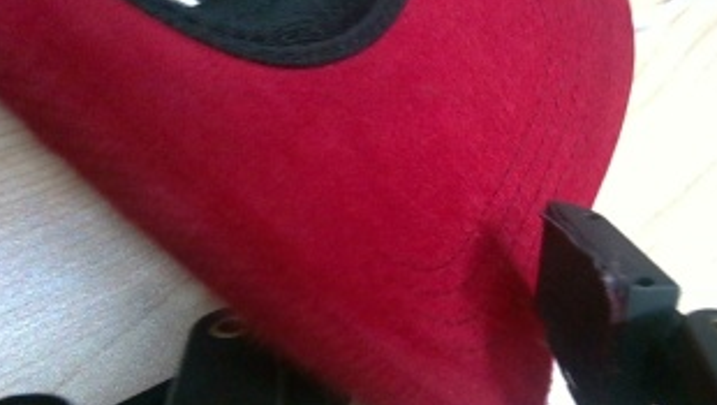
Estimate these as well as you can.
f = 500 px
The camera is separated from the brim at (355, 181) by 10.4 cm.
Relative to the camera, the spot at pixel (345, 133) is deeper than the spot at pixel (253, 343) by 4.0 cm.
The camera is separated from the spot at pixel (294, 68) by 11.5 cm.
The spot at pixel (91, 174) appears at a camera distance of 10.7 cm.
Looking through the camera, the spot at pixel (5, 352) is about 9.9 cm away.
The distance between the lens and the spot at pixel (132, 274) is 10.9 cm.
The estimated depth of the spot at pixel (678, 394) from the camera is 6.2 cm.
